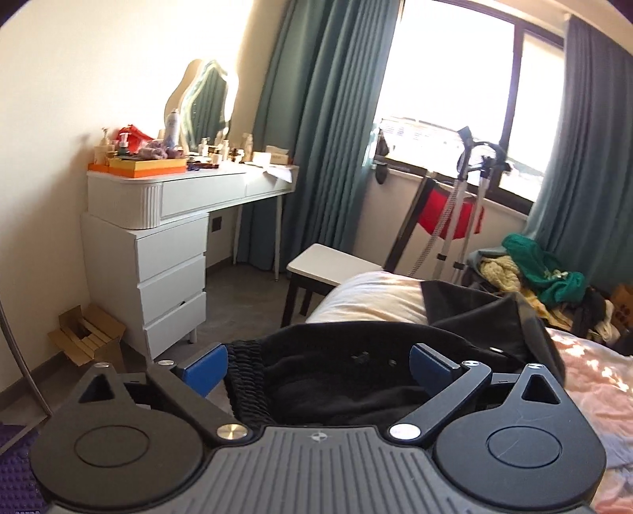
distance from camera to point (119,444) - 4.6 cm
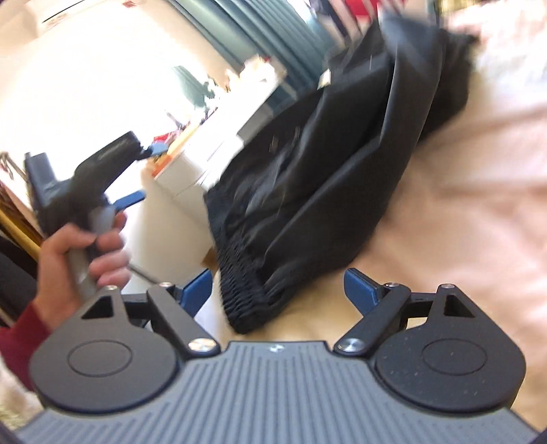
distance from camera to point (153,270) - 134.3 cm
